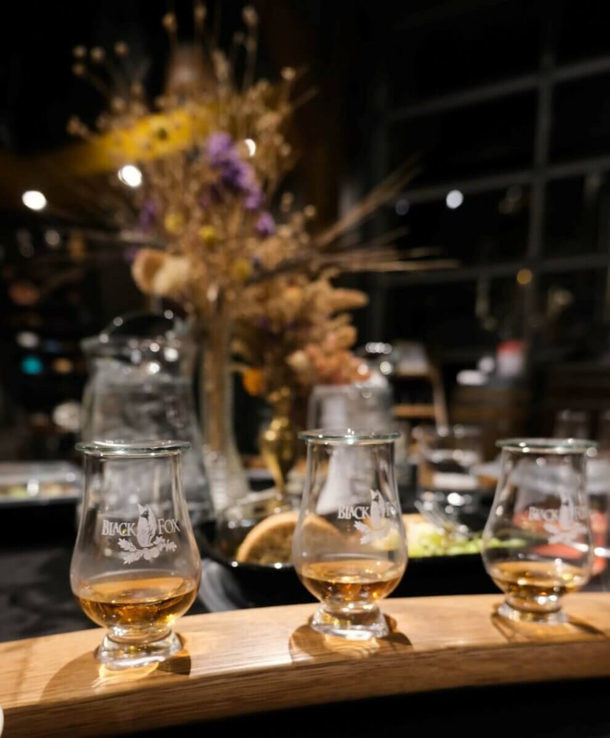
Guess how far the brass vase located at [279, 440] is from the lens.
From the lens, the brass vase located at [279, 440] is about 33.3in away.
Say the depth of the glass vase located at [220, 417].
The z-distance from the camera to the glass vase located at [220, 417] is 34.7in.
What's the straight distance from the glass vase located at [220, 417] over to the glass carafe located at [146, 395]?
distance from the glass vase located at [220, 417] to the glass carafe located at [146, 395] is roughly 4.7in
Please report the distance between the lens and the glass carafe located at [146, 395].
The range from the camera to the glass carafe located at [146, 395] is 30.7in.
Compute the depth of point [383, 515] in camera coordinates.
Point [383, 515] lies at roughly 21.8in from the camera.
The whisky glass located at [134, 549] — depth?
Seen from the camera, the whisky glass located at [134, 549] lies at a depth of 20.6in.
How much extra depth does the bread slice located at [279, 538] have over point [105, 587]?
Relative to the camera, the bread slice located at [279, 538] is deeper than point [105, 587] by 4.9in.
